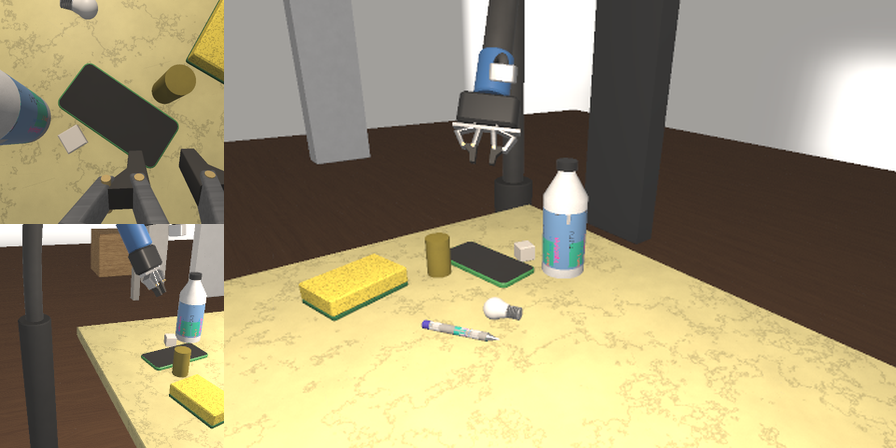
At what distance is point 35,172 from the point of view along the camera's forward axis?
0.849 ft

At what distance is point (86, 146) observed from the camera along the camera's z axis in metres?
0.267

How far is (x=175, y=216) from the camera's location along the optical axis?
262 millimetres

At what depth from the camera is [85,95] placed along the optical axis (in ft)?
0.874

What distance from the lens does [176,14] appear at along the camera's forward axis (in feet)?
0.976

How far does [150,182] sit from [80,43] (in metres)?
0.209

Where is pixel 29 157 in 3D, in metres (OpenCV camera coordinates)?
(-0.104, 0.057, 0.261)

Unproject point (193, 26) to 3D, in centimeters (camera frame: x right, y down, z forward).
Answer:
(11.9, -12.4, 29.7)

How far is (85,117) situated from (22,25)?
0.505ft

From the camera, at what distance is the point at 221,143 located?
10.92 inches

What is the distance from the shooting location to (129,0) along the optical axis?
296 millimetres

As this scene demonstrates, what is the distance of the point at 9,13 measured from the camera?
283 millimetres

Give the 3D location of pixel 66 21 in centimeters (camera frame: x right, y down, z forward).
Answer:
(-6.4, -12.5, 28.6)

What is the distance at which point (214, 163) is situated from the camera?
0.273 meters
